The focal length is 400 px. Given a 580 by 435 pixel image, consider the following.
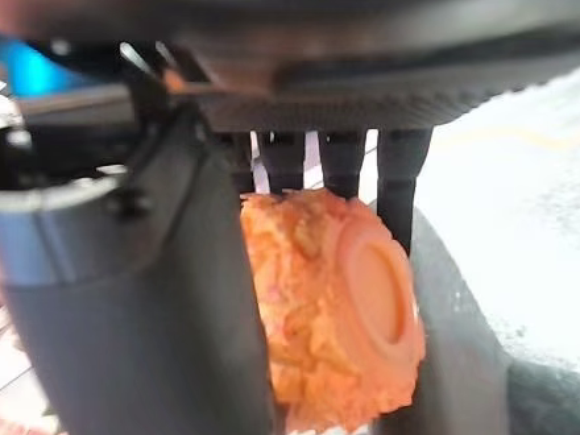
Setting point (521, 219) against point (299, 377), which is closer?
point (299, 377)

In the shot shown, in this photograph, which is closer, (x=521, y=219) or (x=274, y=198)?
(x=274, y=198)

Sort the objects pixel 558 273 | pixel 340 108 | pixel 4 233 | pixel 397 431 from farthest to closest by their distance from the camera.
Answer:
pixel 558 273 > pixel 397 431 > pixel 340 108 > pixel 4 233

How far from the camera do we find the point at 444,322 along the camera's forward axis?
124 millimetres

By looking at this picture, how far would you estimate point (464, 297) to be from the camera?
13.9cm

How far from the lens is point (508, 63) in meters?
0.050

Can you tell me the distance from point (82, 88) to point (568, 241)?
164 mm

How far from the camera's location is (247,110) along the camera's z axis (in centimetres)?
6.5

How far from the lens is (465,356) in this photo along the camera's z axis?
114mm

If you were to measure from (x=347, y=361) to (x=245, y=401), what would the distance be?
33 millimetres

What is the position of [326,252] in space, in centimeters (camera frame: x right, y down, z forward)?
(0.9, 0.8, 9.2)

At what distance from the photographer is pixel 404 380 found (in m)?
0.094

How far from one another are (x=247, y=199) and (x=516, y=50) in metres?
0.073

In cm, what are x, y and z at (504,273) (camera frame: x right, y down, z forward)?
(8.0, 2.1, 14.4)

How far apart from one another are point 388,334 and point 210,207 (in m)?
0.063

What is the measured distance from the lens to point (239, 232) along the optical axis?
0.204ft

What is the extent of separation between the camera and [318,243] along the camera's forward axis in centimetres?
9.3

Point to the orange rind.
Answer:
[335,307]
